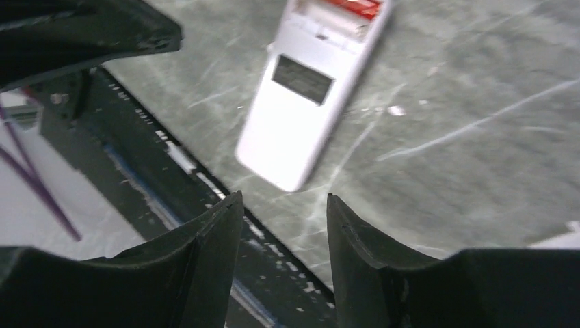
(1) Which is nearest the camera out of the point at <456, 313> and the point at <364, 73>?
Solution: the point at <456, 313>
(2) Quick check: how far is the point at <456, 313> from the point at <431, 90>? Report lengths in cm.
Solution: 15.4 centimeters
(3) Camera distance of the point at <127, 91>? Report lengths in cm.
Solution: 26.4 centimeters
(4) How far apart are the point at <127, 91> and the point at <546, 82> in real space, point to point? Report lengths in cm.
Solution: 30.0 centimeters
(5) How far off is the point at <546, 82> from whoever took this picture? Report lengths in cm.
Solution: 14.4 centimeters
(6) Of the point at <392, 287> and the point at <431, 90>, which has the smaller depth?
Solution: the point at <392, 287>
